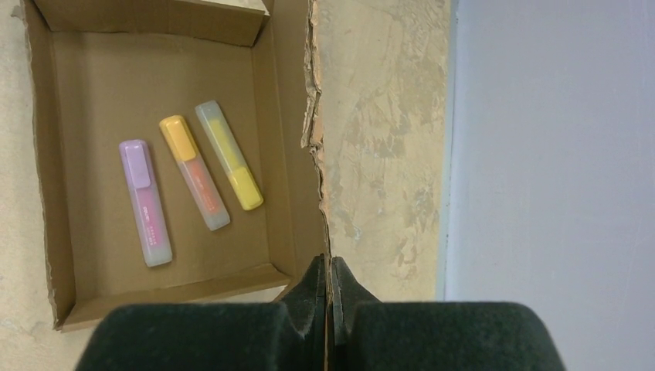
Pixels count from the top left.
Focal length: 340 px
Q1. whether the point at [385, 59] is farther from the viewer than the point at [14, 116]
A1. yes

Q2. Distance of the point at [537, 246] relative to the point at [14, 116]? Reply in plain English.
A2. The distance of the point at [14, 116] from the point at [537, 246] is about 22.0 inches.

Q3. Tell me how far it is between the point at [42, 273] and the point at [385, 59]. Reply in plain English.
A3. The point at [385, 59] lies at a distance from the point at [42, 273] of about 18.3 inches.

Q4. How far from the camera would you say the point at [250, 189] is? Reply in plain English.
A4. The range from the camera to the point at [250, 189] is 13.6 inches.

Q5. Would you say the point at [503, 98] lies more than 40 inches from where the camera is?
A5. no

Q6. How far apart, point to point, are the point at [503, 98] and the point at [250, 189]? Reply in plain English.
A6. The actual distance between the point at [503, 98] and the point at [250, 189] is close to 15.3 inches.

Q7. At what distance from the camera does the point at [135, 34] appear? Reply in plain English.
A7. In camera coordinates, the point at [135, 34] has a depth of 12.5 inches.

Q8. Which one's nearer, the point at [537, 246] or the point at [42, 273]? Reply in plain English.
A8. Checking the point at [537, 246] against the point at [42, 273], the one with less depth is the point at [42, 273].

